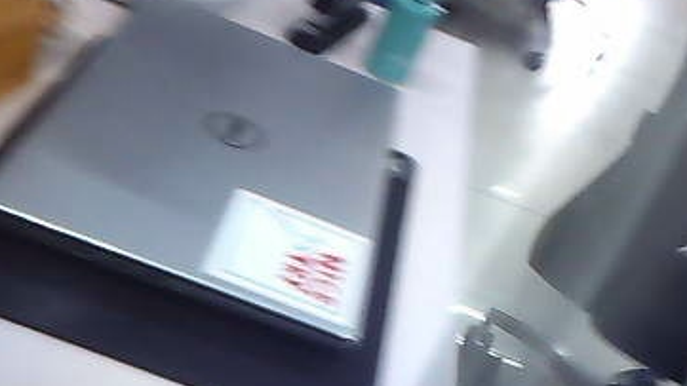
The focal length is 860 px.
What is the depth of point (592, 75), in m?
3.05
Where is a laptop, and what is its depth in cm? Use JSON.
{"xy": [212, 158], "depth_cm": 56.7}
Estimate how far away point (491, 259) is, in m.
2.03
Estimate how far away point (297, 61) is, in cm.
70.6
